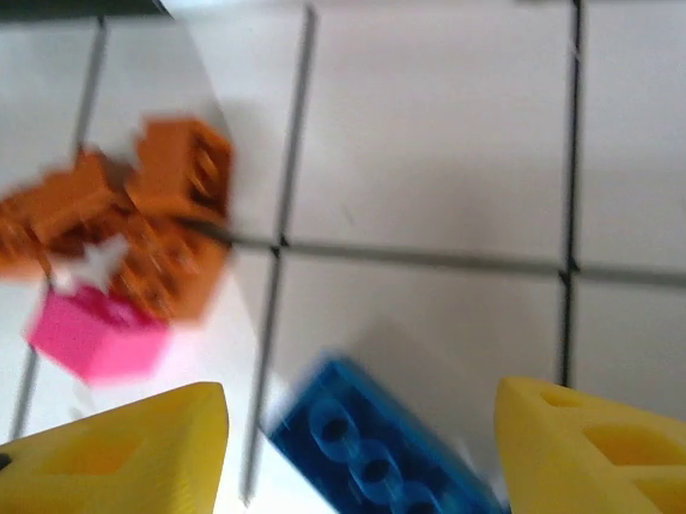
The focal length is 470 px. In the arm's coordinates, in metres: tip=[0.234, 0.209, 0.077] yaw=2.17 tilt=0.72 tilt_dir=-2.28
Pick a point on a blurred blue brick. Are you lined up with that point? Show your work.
Blurred blue brick: pixel (378, 448)
Spot straight below the gripper: (404, 379)
Gap right in the picture ≈ -0.005 m
Gap up in the picture ≈ -0.017 m
Picture right, in the arm's axes = (cos(yaw), sin(yaw)) = (cos(2.17), sin(2.17)) = (-0.564, 0.826)
Picture up, in the arm's axes = (-sin(yaw), cos(yaw)) = (-0.826, -0.564)
Move = gap right × picture right + gap up × picture up = -0.005 × (-0.564, 0.826) + (-0.017) × (-0.826, -0.564) = (0.017, 0.005) m
New position = tip + move = (0.234, 0.209) + (0.017, 0.005) = (0.251, 0.214) m
Length of the move = √(0.017² + 0.005²) = 0.018 m
Lined up (within 0.02 m)? 0.018 < 0.02, so yes
